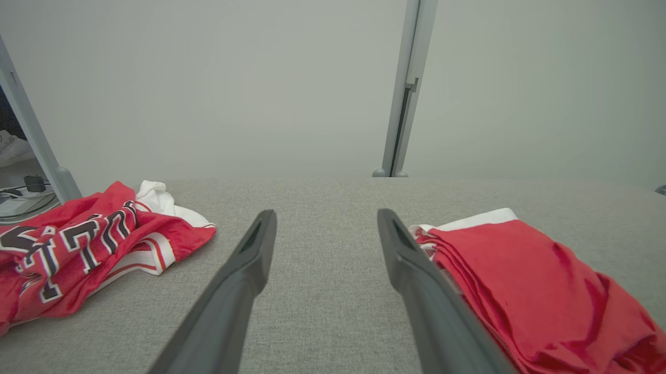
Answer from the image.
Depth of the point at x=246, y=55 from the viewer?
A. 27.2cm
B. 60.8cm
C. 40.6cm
B

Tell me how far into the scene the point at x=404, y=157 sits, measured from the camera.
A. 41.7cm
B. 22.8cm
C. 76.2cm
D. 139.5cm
C

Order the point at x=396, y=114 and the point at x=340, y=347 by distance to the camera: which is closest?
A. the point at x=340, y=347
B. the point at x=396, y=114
A

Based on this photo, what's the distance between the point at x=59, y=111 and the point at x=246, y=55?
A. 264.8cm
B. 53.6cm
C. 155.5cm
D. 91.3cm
B

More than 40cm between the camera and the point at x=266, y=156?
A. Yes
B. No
A

